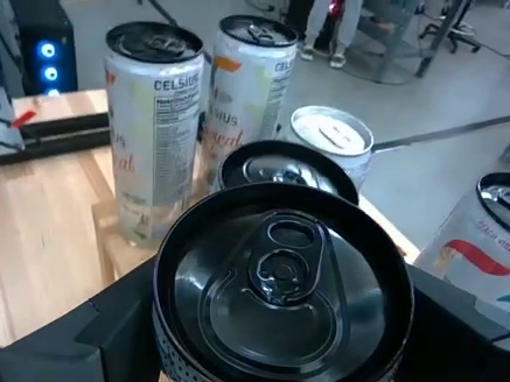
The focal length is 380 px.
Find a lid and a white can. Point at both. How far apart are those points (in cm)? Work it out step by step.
Lid: at (156, 42), depth: about 21.7 cm
White can: at (256, 41), depth: about 24.5 cm
Offset across the image: about 5.9 cm
Depth offset = 24.5 - 21.7 = 2.8 cm
Straight-line distance = sqrt(offset across the image^2 + depth offset^2) = sqrt(5.9^2 + 2.8^2) = 6.5 cm
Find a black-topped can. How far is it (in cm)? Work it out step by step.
Pixel: (284, 287)
Opposite edges: (154, 301), (412, 301)
Size in the image = 412 - 154 = 258 px
Actual size: about 5.5 cm
Distance from the camera = focal length * actual size / size in the image = 380 * 5.5 / 258 = 8.1 cm
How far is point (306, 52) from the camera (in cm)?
328.3
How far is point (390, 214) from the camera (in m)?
1.962
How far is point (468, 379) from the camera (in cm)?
6.5
